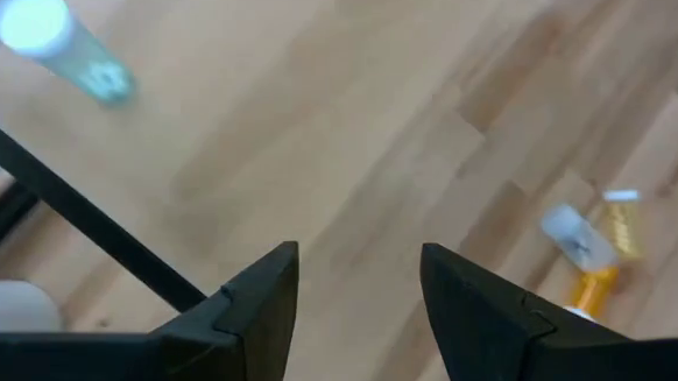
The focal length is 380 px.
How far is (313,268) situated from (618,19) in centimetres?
41.2

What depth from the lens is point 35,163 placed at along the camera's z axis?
166 mm

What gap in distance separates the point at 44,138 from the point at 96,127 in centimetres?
2.6

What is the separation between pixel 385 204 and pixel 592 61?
0.27m

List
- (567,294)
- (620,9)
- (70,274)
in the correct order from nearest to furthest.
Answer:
1. (70,274)
2. (567,294)
3. (620,9)

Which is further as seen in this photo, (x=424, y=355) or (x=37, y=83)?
(x=424, y=355)

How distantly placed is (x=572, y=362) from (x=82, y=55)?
0.623 feet

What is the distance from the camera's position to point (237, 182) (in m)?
0.20

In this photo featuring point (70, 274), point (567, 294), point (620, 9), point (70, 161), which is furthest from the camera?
point (620, 9)

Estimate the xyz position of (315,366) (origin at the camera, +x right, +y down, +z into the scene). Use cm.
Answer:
(-2.2, 16.1, 34.2)

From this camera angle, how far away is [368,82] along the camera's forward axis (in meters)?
0.37

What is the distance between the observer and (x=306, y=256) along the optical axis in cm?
34.7

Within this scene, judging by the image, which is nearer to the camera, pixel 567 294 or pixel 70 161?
pixel 70 161

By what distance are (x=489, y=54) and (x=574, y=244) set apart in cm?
20.4

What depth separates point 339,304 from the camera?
0.35m

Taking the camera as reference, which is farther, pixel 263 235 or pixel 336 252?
pixel 336 252

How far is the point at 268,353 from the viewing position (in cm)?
7.2

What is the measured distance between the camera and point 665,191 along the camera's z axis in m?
0.39

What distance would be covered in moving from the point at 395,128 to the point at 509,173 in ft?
0.40

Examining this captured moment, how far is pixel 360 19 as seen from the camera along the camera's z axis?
21.6 centimetres

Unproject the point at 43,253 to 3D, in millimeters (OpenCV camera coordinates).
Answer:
(-255, 54, 316)

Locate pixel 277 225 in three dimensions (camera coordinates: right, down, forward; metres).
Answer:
(-0.032, 0.018, 0.199)

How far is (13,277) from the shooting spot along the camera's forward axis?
0.31m
